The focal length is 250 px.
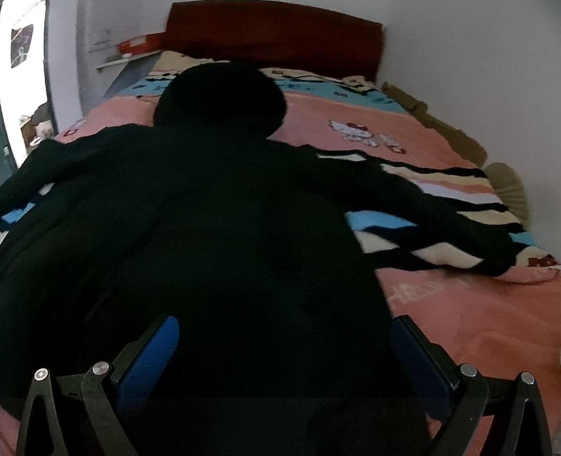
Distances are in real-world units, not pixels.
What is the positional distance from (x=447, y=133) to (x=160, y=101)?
1077 mm

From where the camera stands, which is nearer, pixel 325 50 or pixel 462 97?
pixel 462 97

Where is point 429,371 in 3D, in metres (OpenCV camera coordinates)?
(0.053, 0.050, 0.065)

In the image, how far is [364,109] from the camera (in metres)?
1.023

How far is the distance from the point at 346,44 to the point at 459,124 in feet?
3.419

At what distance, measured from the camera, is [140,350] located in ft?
0.239

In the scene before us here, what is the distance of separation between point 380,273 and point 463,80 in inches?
41.64

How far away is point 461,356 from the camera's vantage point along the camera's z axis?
0.643ft

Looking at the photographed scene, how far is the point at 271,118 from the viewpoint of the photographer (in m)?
0.553

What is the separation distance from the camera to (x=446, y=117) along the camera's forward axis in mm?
872

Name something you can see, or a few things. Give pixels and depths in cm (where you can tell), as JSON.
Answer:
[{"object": "pink blanket", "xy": [480, 315], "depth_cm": 23.7}, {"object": "dark red headboard", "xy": [274, 29], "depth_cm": 126.6}, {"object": "black hooded jacket", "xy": [207, 226]}]

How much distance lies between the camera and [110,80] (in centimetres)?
107.2

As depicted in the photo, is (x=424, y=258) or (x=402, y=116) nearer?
(x=424, y=258)

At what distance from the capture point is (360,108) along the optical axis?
103.8 centimetres

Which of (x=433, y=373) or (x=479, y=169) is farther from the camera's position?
(x=479, y=169)

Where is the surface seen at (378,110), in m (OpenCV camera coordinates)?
(0.466, -0.574, 1.048)

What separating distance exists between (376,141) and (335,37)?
1181mm

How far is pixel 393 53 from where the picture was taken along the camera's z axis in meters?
1.241
